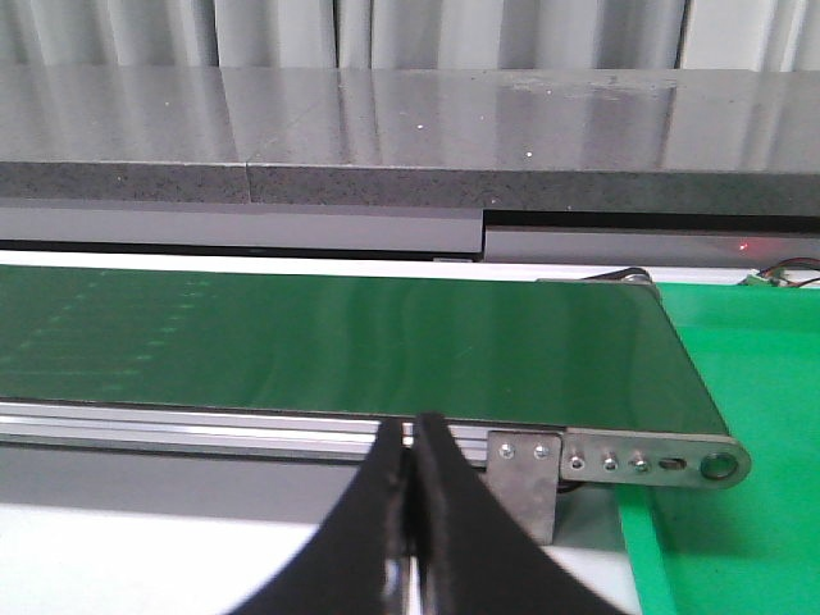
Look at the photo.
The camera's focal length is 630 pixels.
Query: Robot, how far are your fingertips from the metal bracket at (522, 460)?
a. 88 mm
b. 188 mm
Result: b
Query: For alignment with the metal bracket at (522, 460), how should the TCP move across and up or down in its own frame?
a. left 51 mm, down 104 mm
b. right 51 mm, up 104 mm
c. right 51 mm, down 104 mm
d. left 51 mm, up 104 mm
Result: c
